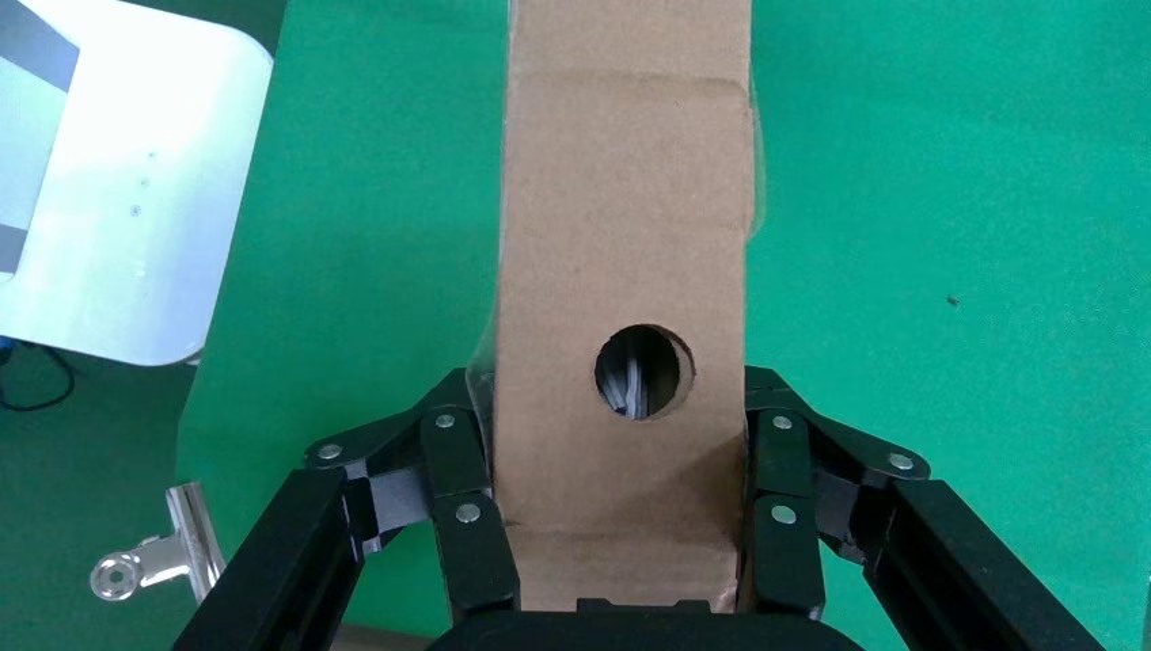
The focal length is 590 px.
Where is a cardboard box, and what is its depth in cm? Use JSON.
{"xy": [597, 484], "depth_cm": 11.8}
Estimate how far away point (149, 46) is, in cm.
72.6
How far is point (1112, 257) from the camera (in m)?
0.35
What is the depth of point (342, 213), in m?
0.36
